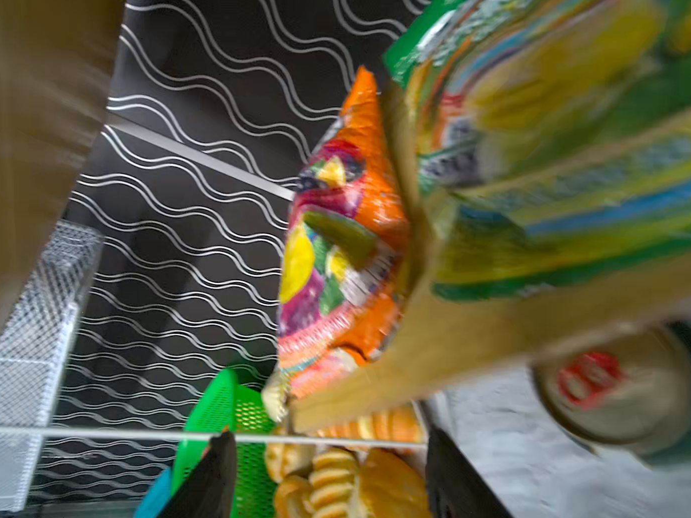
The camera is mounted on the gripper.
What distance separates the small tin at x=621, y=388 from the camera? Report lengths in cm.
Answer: 13.1 cm.
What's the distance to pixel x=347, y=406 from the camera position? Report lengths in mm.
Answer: 182 mm.
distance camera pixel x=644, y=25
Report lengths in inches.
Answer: 3.5 in.
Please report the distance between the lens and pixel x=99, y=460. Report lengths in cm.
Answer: 65.6 cm.
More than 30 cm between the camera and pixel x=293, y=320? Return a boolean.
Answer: False
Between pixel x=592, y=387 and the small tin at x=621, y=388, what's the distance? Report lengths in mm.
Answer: 9 mm.
